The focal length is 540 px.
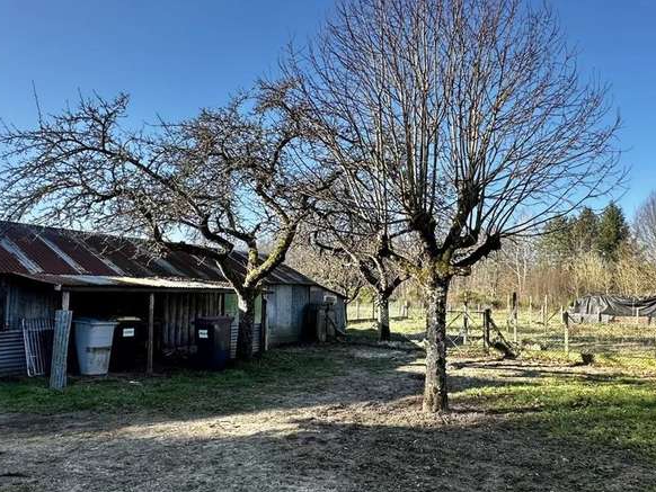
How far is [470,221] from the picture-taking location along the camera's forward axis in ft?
29.2

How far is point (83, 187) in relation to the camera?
524 inches

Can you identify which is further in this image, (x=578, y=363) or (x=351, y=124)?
(x=578, y=363)

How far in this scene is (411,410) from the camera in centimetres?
883

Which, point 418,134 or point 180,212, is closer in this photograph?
point 418,134

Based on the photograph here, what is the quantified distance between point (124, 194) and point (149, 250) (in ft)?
9.04

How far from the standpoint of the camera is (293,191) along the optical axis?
41.2ft

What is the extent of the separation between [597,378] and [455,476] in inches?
300

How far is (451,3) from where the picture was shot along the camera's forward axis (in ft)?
27.1

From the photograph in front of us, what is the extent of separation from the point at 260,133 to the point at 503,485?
9777 millimetres

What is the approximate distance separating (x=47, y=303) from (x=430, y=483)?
35.4 ft

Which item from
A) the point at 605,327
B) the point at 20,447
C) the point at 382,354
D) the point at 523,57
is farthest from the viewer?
the point at 605,327

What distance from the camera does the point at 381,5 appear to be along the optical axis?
845 centimetres

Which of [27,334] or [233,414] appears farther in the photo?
[27,334]

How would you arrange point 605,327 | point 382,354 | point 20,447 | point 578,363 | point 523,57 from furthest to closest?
point 605,327, point 382,354, point 578,363, point 523,57, point 20,447

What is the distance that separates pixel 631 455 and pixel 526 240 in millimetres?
5894

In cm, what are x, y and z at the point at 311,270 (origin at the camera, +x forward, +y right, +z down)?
(3510, -95, 162)

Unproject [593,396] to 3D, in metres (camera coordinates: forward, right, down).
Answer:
(9.64, 4.90, 2.78)

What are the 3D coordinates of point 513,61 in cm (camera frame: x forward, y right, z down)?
(834, 287, -283)

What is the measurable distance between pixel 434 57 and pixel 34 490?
7.44m

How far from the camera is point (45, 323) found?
1260 centimetres

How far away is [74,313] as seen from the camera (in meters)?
14.0

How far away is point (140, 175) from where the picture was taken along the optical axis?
1341cm
